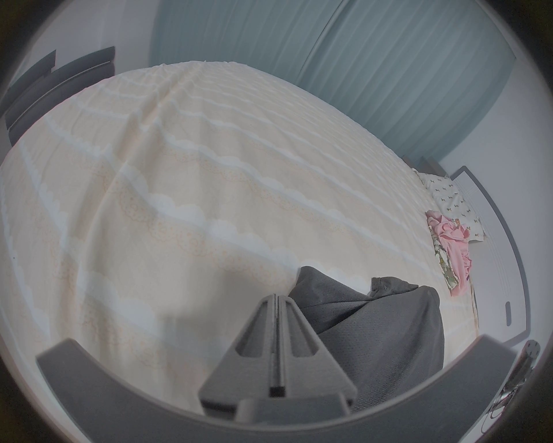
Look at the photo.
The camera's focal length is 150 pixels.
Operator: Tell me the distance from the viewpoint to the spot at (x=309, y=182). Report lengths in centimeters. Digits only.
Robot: 19.1
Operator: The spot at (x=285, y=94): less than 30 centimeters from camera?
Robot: no
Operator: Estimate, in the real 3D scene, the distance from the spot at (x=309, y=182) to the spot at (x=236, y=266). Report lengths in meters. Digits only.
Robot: 0.143
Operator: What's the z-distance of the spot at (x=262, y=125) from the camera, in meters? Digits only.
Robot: 0.230
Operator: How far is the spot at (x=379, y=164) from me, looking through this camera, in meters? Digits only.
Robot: 0.432
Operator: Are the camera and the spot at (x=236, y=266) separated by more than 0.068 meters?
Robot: yes
